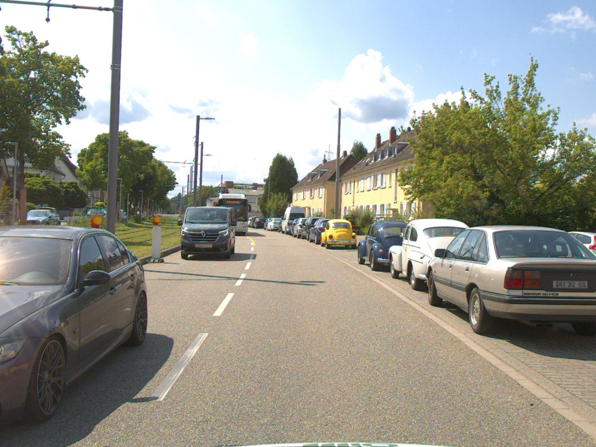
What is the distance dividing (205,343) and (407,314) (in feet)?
12.1

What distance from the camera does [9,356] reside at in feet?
14.9

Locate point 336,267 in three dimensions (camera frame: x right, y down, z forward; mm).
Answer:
(1251, 1347, 19370)

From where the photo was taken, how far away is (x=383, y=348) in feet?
24.0

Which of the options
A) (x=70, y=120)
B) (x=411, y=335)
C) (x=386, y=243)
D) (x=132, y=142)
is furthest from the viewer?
(x=132, y=142)

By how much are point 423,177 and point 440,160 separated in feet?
7.48

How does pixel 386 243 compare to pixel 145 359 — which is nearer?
pixel 145 359

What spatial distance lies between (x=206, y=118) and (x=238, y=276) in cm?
3163

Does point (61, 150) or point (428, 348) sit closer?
point (428, 348)

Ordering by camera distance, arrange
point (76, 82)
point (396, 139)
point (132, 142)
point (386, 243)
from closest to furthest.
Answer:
point (386, 243)
point (76, 82)
point (396, 139)
point (132, 142)

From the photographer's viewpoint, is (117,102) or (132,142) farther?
(132,142)

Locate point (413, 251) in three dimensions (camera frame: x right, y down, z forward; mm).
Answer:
(2578, 605, 13351)

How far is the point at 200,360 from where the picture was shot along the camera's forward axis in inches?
262

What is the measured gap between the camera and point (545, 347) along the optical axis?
7278 mm

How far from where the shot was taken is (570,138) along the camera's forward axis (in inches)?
1303

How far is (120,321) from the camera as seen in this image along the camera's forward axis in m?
6.21

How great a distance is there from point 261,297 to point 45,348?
7410mm

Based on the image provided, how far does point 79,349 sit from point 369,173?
2277 inches

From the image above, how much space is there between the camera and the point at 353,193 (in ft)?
227

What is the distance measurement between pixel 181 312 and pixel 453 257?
4.59 meters

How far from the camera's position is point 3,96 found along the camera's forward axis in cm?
3258

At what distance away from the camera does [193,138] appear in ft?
152

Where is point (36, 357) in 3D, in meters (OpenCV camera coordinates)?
(-1.95, 0.95, 4.57)
